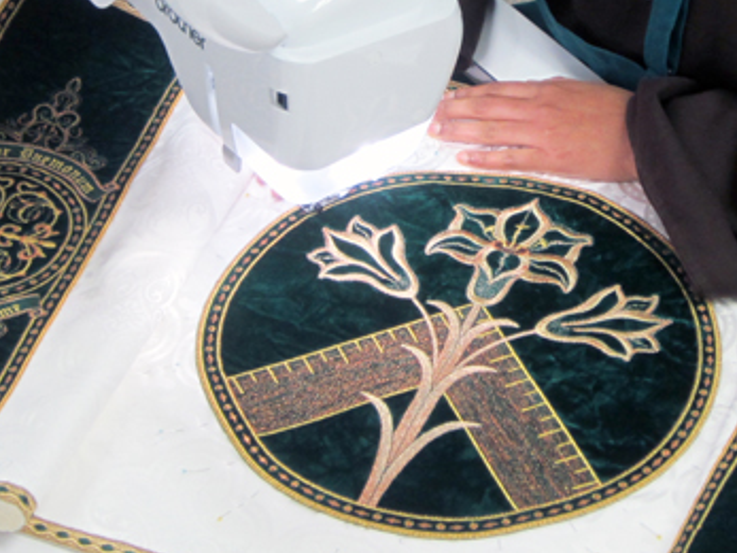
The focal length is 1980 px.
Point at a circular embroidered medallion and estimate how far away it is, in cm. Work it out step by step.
Pixel: (457, 354)
Edges: (198, 354), (716, 354)
Size in the image = 716 − 198 = 518 px
Real size ≈ 38.7 cm
Distance from the camera = focal length × real size ÷ size in the image = 1980 × 38.7 ÷ 518 = 147.9 cm
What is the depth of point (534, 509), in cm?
140.6
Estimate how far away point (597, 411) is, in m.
1.453
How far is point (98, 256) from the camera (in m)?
1.537
